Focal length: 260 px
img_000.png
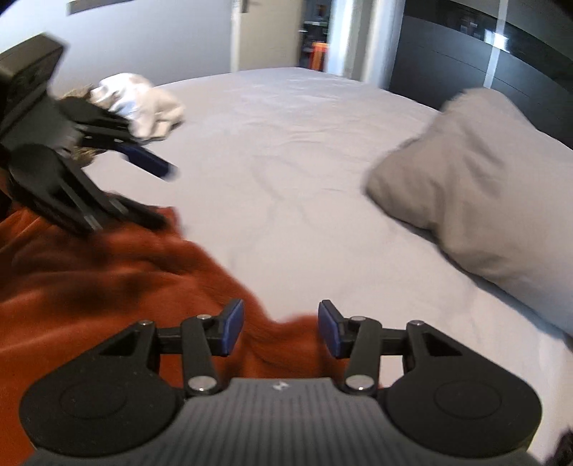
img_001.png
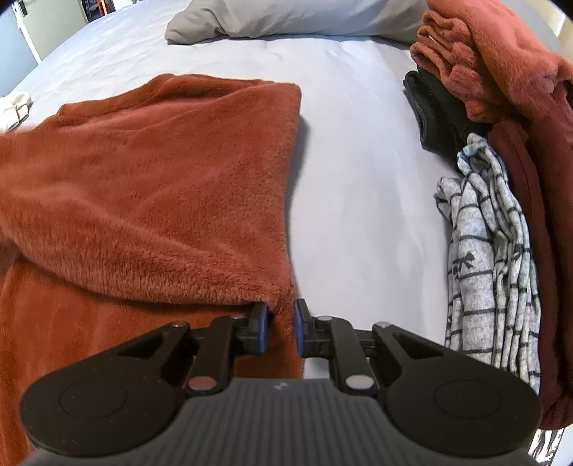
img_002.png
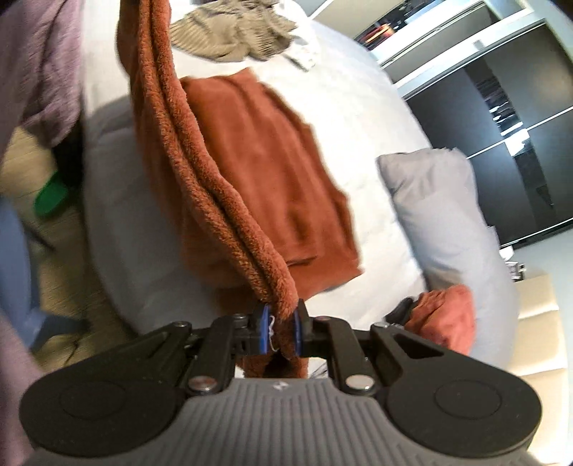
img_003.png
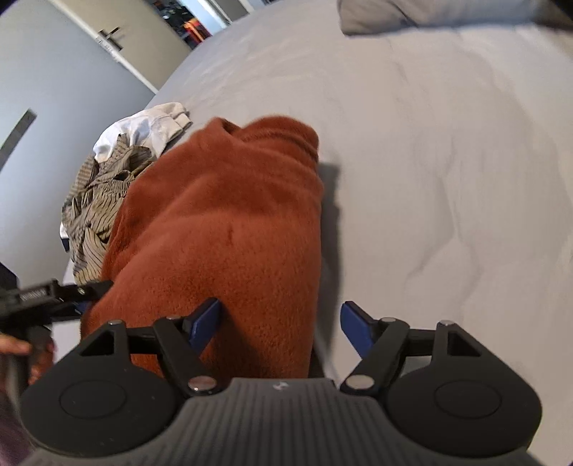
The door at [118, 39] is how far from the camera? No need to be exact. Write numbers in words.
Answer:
One hundred twenty-two centimetres
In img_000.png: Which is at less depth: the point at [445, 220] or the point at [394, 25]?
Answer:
The point at [445, 220]
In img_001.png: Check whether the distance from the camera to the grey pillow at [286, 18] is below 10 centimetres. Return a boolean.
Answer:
False
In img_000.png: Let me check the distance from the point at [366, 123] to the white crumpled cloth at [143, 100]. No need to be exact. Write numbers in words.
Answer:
Forty-nine centimetres
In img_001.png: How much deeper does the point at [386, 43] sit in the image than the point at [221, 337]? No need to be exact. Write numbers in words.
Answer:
Twenty-eight centimetres
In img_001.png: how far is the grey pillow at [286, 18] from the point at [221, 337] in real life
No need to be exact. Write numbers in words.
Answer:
Forty-seven centimetres
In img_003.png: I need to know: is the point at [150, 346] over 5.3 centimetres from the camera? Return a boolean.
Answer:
True
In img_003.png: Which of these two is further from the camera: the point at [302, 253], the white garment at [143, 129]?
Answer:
The white garment at [143, 129]
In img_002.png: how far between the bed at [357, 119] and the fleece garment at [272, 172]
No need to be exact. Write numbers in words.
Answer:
Fifty-three centimetres
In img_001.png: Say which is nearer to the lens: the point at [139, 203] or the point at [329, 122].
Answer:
The point at [139, 203]
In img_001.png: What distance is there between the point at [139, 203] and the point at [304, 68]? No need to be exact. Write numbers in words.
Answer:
Twenty-eight centimetres
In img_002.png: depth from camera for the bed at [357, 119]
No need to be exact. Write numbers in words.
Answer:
Seventy-nine centimetres
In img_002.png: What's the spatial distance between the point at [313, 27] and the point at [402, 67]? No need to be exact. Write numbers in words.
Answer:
Two hundred seventy-nine centimetres
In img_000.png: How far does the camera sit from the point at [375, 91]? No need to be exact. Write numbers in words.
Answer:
Ninety centimetres
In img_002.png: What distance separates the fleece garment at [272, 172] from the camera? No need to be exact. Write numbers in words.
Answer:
Forty-two centimetres
